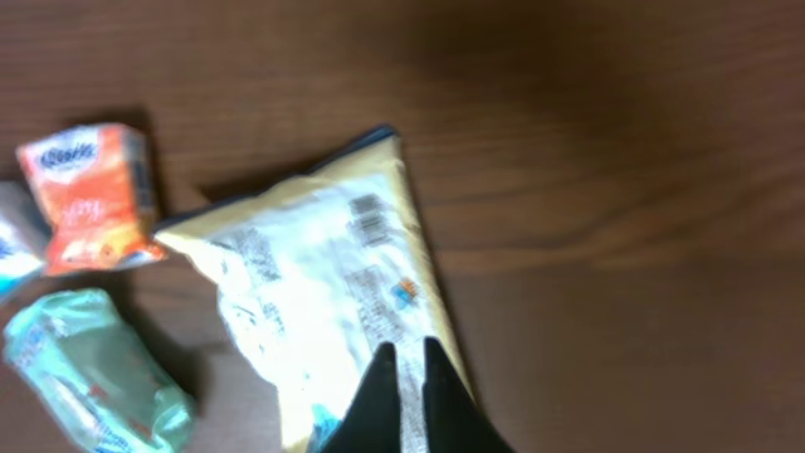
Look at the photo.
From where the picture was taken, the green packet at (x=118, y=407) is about 0.21 metres away.
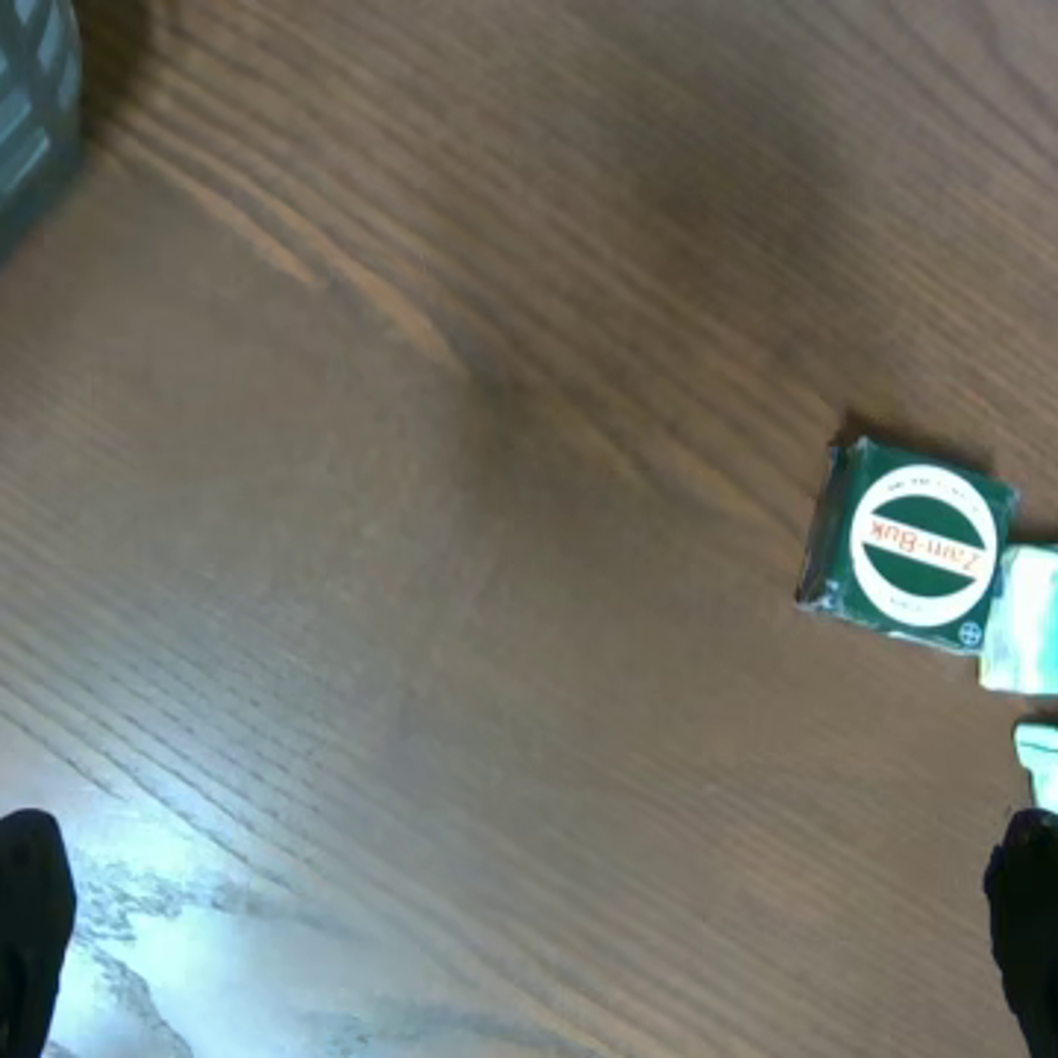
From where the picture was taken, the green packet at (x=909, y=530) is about 0.33 metres away.
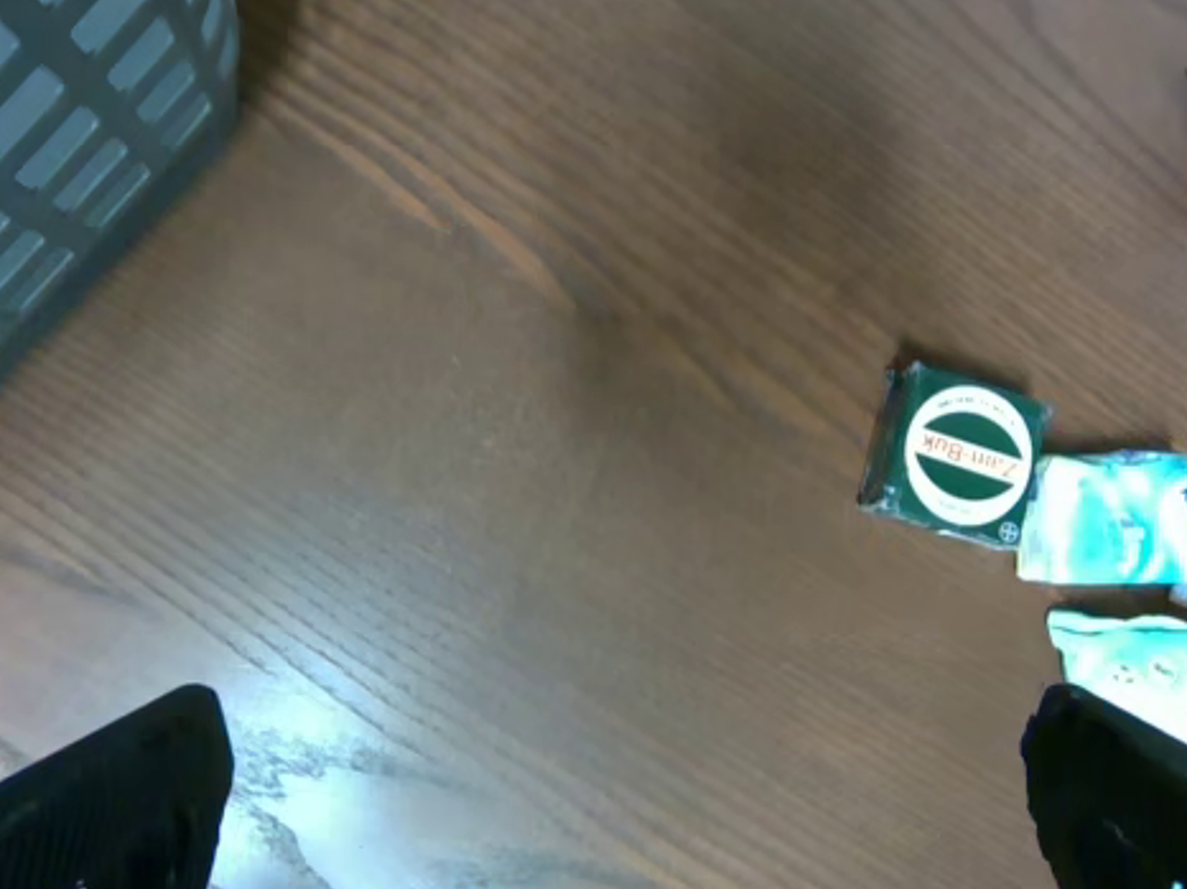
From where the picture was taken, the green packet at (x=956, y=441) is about 0.33 metres away.
